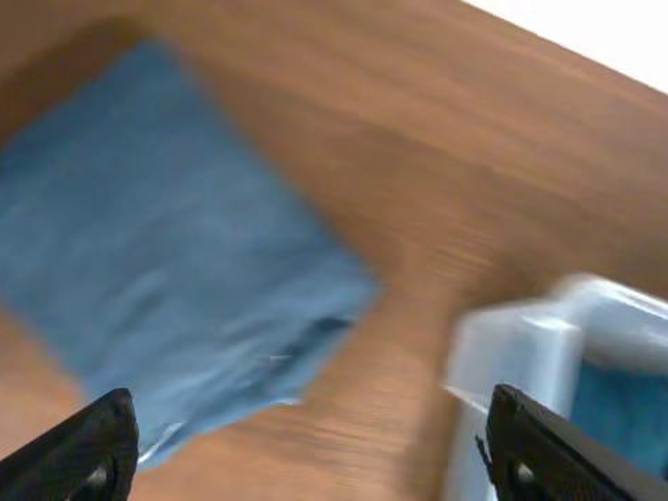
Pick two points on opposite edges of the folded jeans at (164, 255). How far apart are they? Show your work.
Physical size ≈ 19.6 cm
Endpoints: (54, 349), (268, 168)
Size in pixels = √((268 − 54)² + (349 − 168)²) = 280 px
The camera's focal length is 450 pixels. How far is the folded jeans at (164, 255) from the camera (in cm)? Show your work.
Depth = focal length × physical size / size in pixels = 450 × 19.6 / 280 = 31.5 cm
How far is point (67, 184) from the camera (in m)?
0.281
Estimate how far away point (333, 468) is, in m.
0.345
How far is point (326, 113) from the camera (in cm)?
38.1
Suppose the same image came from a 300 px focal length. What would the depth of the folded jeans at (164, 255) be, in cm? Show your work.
Depth = focal length × physical size / size in pixels = 300 × 19.6 / 280 = 21.0 cm
